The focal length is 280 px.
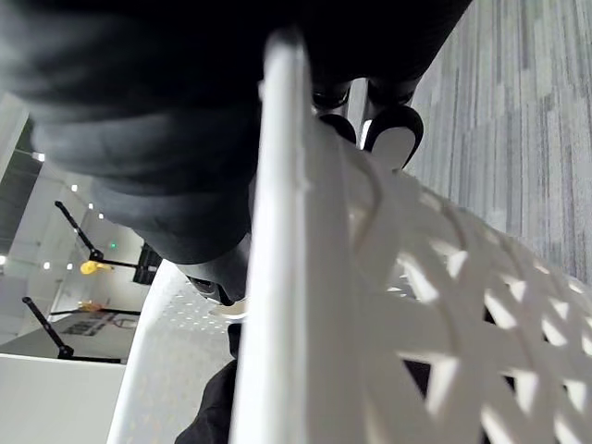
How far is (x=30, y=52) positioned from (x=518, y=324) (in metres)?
0.131

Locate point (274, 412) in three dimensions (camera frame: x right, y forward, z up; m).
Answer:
(-0.002, 0.039, -0.025)

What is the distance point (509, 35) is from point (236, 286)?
1074 millimetres

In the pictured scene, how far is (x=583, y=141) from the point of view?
1.814 ft

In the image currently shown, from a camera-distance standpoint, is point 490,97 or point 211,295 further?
point 490,97

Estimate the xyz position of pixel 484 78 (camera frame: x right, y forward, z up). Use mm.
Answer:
(566, 800, 447)

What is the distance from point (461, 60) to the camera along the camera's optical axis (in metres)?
0.887

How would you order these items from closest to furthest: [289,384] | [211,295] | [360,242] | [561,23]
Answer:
[289,384] → [360,242] → [211,295] → [561,23]

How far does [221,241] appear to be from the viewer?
0.249 feet

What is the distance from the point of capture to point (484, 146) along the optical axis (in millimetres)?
753

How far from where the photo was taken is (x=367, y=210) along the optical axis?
0.068 meters

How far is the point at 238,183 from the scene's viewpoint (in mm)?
62

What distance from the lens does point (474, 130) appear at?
790 mm

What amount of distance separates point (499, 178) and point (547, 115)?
16.2 centimetres

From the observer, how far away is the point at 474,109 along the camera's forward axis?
2.645ft

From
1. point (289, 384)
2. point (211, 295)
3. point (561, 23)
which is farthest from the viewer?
point (561, 23)

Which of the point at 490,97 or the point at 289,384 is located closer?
the point at 289,384

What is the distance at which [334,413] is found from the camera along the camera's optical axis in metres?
0.041

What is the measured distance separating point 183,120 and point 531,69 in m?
0.971

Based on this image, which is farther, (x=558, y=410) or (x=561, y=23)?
(x=561, y=23)

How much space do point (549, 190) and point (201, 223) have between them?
0.787m

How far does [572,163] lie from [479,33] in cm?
54.9

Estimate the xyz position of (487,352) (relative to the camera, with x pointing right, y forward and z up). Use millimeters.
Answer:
(51, 71, -31)
